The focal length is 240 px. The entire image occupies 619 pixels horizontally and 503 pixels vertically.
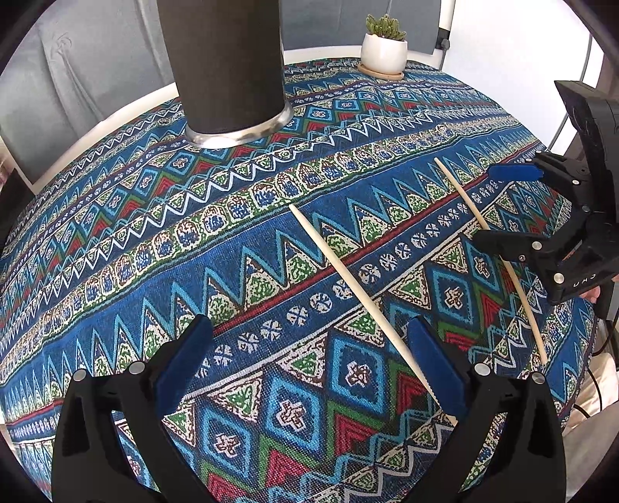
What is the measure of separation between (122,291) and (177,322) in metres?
0.054

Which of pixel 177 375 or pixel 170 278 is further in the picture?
pixel 170 278

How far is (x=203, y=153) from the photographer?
189mm

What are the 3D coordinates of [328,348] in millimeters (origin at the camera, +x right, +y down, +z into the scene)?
(10, 47, 110)

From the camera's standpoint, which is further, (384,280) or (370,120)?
(370,120)

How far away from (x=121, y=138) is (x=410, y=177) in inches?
14.17

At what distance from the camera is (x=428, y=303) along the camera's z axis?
12.0cm

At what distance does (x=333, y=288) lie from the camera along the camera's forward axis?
0.413 feet

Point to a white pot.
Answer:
(385, 42)

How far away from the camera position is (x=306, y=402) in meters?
0.096

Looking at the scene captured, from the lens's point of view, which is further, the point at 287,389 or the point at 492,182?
the point at 492,182

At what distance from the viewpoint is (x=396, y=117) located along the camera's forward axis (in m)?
0.224

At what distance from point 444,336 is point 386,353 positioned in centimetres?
3.6

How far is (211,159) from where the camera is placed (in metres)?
0.183

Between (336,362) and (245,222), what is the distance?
99 millimetres

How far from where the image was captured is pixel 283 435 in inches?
3.43

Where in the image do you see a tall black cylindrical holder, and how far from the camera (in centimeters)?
(224, 65), 13.9 centimeters

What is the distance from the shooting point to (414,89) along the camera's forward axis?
0.288 m

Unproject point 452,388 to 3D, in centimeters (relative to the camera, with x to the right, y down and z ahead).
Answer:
(5.1, 4.8, 6.3)
